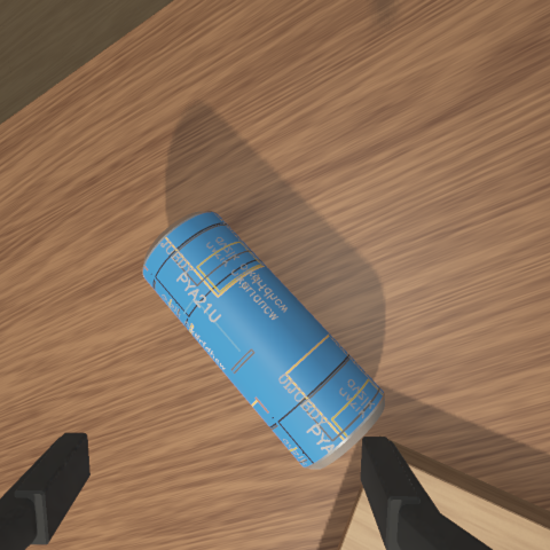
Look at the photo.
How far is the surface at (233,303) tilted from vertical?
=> Roughly 70°.
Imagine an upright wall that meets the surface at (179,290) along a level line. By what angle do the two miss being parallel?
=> Roughly 73°.
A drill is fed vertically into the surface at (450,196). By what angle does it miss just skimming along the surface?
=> Roughly 90°.
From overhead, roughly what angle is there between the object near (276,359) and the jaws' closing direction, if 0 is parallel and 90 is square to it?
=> Roughly 46°.
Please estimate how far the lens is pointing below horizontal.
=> Roughly 74°.
